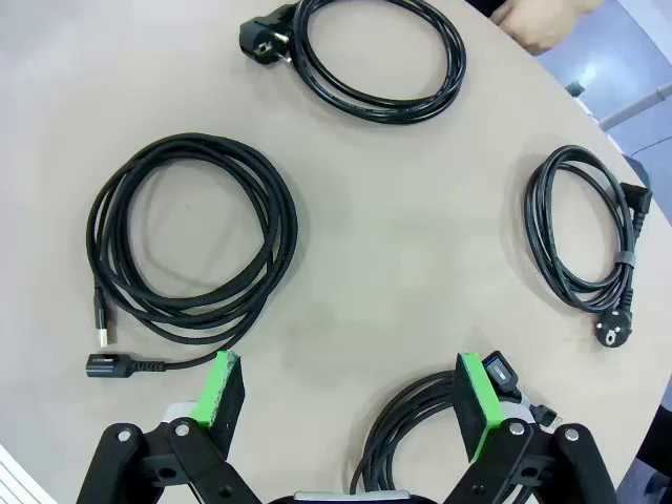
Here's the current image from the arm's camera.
**Please report the distance between the lens and point (363,114).**
Looks like 26.5 cm.

**In this picture, how far from the camera is point (348,335)?**
25.4 cm from the camera.

**Camera-to-point (516,370) range?**
I'd say 27.2 cm.

**Distance of point (295,414) from the lens?**
Roughly 24.2 cm from the viewpoint.

**I want to know how far point (339,401) is from the camera.**
Approximately 24.7 cm.

